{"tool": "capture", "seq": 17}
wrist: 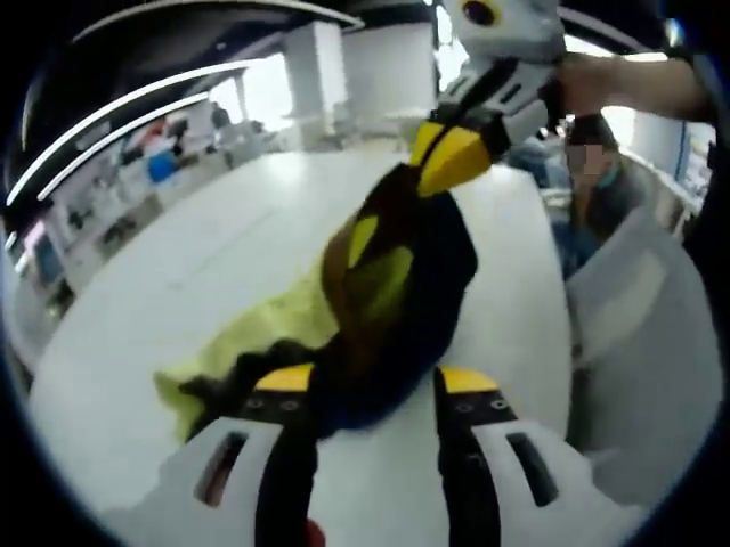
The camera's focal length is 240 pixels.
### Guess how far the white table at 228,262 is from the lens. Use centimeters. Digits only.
37.0

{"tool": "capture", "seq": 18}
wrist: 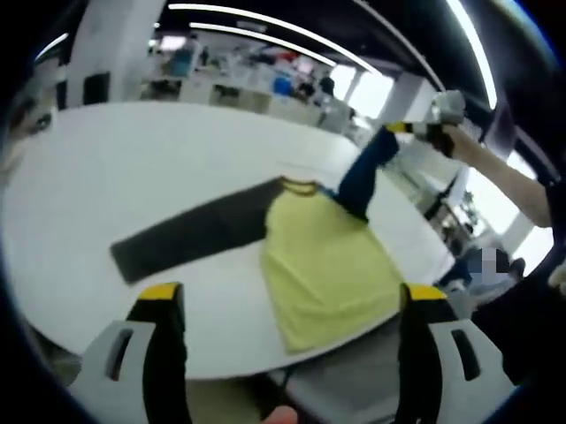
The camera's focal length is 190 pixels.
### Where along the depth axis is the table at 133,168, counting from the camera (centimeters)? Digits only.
36.2

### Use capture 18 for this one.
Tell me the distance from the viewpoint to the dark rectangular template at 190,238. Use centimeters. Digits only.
30.6

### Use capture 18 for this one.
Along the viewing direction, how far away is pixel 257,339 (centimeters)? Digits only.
22.4

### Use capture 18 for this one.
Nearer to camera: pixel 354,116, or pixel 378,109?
pixel 354,116

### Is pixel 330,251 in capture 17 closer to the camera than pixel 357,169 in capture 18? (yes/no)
yes

